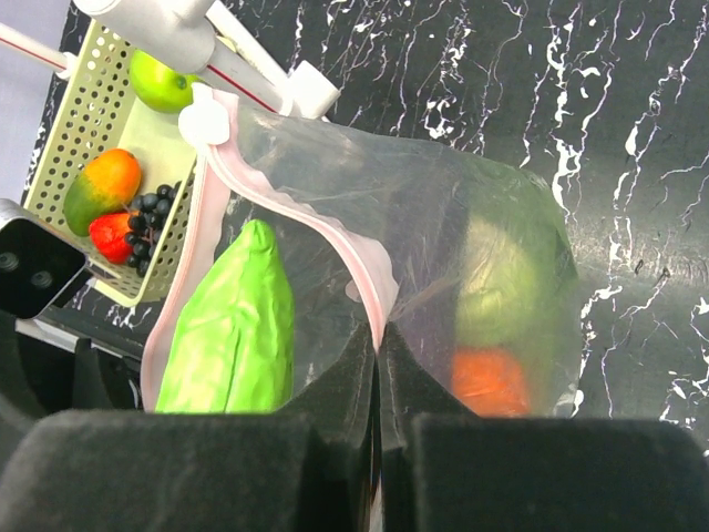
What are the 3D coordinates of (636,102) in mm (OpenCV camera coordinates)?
(256, -149, 420)

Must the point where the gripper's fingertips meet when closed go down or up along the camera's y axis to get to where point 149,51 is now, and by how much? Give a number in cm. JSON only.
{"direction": "up", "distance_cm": 12.9}

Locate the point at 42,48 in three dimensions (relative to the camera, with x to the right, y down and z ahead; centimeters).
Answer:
(-36.7, -25.7, 58.7)

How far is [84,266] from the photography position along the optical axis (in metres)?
0.24

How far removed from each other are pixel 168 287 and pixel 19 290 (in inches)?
12.45

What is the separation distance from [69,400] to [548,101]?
44.5 cm

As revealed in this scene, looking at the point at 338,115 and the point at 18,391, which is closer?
the point at 18,391

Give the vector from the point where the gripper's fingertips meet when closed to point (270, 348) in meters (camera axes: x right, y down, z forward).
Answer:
(-0.033, 0.005, 0.003)

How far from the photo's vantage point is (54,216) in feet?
2.01

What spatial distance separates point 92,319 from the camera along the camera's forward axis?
2.125ft

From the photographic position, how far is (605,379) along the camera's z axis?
0.41m

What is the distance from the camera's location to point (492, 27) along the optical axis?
475mm

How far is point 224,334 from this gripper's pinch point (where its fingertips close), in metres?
0.05

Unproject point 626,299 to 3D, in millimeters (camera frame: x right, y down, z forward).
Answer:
(243, 30, 413)

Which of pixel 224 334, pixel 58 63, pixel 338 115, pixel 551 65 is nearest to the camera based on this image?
pixel 224 334

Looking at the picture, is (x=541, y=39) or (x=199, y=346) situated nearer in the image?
(x=199, y=346)

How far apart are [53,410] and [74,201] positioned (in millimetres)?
452

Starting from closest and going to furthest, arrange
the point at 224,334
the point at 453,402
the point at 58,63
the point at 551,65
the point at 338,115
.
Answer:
the point at 453,402
the point at 224,334
the point at 551,65
the point at 338,115
the point at 58,63

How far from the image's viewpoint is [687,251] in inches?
15.65

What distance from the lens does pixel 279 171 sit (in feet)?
0.59

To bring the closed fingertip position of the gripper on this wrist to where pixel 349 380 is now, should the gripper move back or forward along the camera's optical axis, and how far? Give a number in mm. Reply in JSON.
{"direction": "back", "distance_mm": 51}

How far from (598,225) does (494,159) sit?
116mm

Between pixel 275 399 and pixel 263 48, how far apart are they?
19.31 inches

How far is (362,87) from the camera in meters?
0.52

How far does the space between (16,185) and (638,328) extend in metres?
0.84

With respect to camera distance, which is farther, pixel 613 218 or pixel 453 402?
pixel 613 218

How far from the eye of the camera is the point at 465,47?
48.3 centimetres
